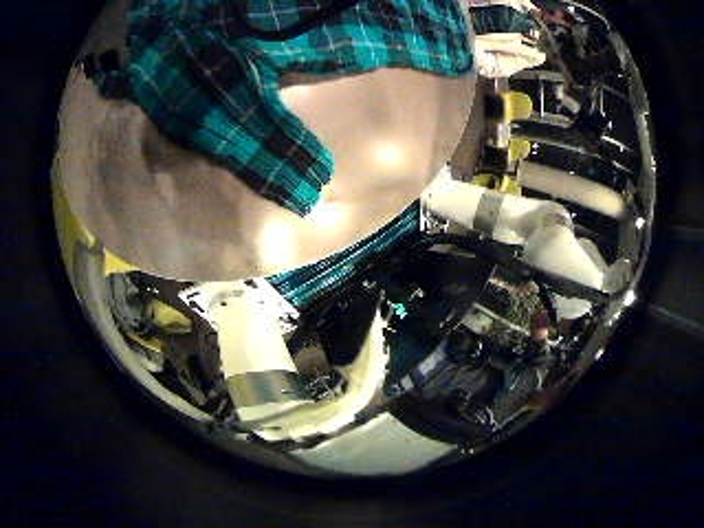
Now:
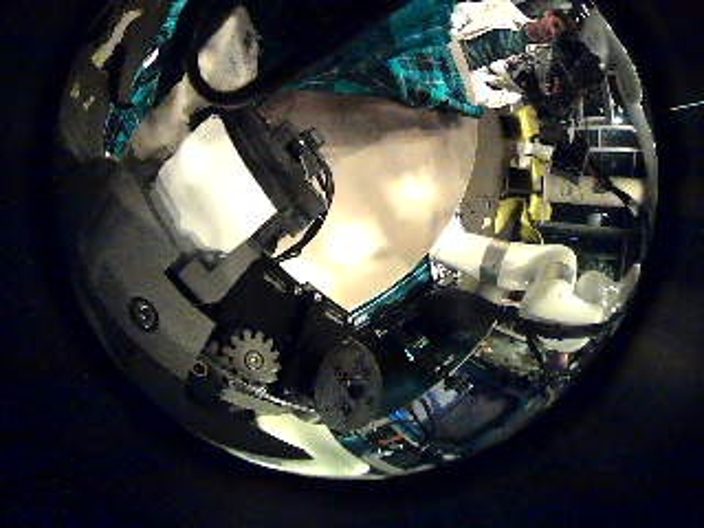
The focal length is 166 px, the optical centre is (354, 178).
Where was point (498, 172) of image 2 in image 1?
[476, 148]
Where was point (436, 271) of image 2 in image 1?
[424, 221]
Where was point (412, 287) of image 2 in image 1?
[398, 236]
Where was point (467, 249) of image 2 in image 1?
[462, 195]
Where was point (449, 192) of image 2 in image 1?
[450, 128]
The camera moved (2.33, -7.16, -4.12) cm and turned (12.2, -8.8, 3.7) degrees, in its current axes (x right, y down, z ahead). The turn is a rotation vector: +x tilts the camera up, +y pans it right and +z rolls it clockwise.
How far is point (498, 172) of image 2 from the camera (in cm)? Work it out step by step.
Match in image 1: (476, 148)
Lens distortion: too large to triangulate
Depth by eye ≈ 197.2 cm
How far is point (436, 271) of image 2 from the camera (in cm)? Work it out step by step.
Match in image 1: (424, 221)
Lens distortion: too large to triangulate
Depth by eye ≈ 35.8 cm
